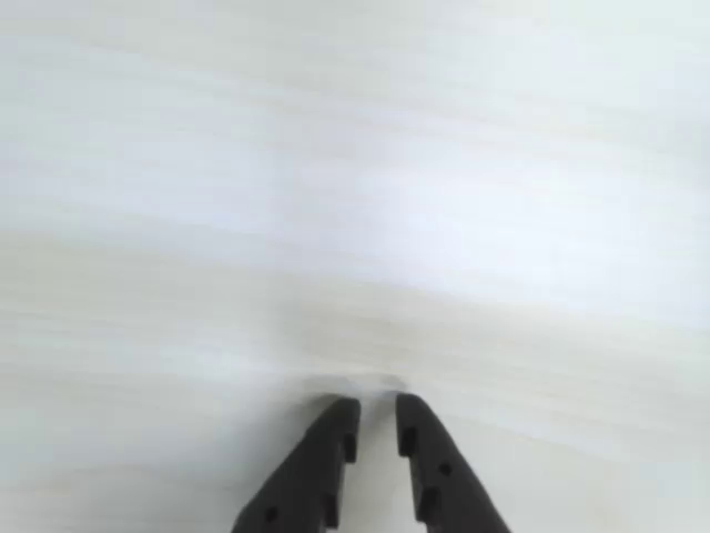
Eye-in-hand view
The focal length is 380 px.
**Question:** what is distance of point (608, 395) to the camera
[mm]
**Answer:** 124

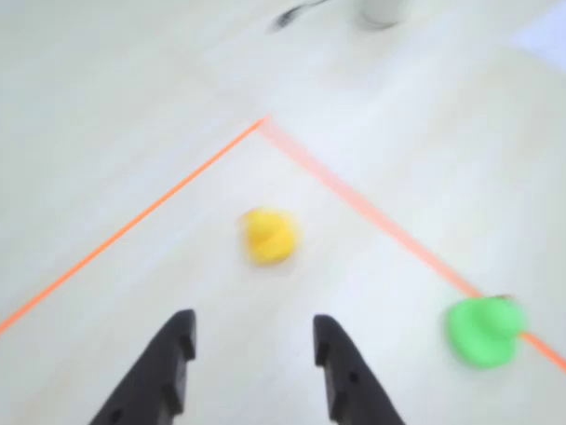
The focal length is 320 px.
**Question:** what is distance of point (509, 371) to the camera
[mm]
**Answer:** 285

